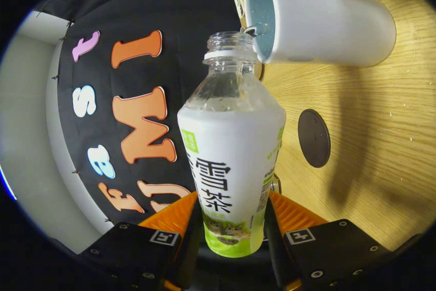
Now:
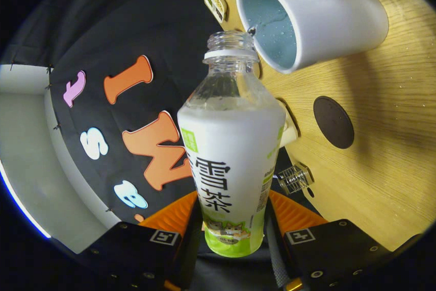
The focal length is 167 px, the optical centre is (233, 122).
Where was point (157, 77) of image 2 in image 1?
[164, 54]
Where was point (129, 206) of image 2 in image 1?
[97, 172]
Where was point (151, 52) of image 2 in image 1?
[166, 30]
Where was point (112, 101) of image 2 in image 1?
[114, 65]
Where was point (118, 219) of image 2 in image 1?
[83, 182]
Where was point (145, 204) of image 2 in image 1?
[112, 174]
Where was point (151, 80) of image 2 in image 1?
[157, 55]
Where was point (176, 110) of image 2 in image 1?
[171, 89]
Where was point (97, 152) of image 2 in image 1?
[84, 110]
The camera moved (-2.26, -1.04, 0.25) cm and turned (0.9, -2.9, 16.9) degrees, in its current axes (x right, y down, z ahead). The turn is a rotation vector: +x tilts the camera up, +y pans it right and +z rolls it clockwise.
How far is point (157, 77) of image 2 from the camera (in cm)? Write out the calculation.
Same point in image 1: (164, 54)
Lens distortion: too large to triangulate
Depth by eye ≈ 63.5 cm
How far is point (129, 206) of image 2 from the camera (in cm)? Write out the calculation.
Same point in image 1: (97, 172)
Lens distortion: too large to triangulate
Depth by eye ≈ 76.6 cm
